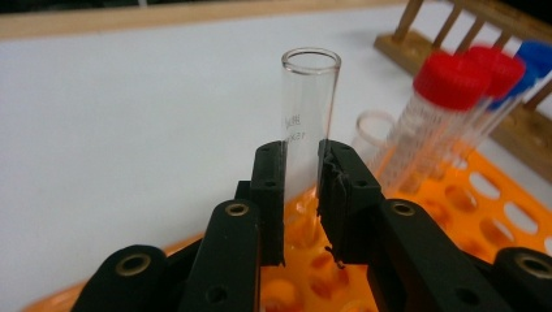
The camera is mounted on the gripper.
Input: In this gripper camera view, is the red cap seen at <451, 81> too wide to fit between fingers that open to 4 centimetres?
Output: no
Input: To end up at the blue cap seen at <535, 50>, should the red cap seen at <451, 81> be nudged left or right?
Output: right
